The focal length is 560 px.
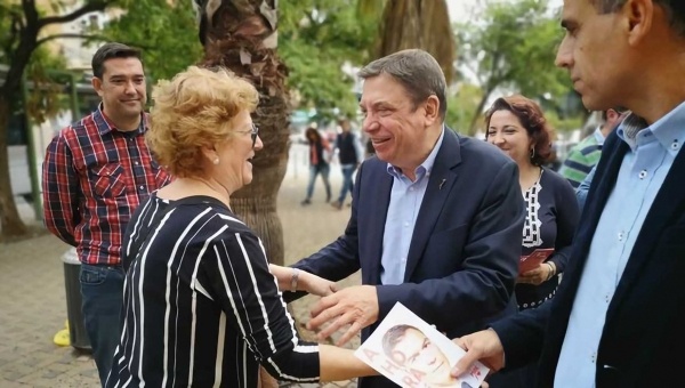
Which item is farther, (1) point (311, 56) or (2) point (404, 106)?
(1) point (311, 56)

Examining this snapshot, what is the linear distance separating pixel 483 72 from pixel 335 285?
22696 millimetres

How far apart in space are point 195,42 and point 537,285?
7603mm

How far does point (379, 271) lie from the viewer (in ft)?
7.38

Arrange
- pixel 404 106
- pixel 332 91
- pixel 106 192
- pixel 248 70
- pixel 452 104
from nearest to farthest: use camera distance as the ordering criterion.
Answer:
pixel 404 106 → pixel 106 192 → pixel 248 70 → pixel 332 91 → pixel 452 104

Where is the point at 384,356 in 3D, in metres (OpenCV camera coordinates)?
(0.12, 0.48, 1.67)

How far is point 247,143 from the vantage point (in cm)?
183

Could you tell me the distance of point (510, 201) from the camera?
206 cm

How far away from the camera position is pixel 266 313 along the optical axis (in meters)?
1.64

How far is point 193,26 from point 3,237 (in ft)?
16.5

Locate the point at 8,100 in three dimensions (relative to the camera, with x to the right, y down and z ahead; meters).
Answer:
(-5.61, -1.56, 9.48)

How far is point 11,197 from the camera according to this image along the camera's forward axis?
32.1 ft

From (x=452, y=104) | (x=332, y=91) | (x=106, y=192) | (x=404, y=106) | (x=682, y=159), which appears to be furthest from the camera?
(x=452, y=104)

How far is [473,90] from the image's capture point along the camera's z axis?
106ft

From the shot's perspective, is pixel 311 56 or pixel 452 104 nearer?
pixel 311 56

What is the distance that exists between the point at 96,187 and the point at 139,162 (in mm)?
289

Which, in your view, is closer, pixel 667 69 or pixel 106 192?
pixel 667 69

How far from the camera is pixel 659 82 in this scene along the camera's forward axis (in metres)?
1.23

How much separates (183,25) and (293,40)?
3373mm

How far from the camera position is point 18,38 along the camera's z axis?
10133 millimetres

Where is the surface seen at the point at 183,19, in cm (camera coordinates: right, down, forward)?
(-264, -289, 936)

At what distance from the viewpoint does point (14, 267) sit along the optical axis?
8.41 meters

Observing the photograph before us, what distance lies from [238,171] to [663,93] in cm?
121
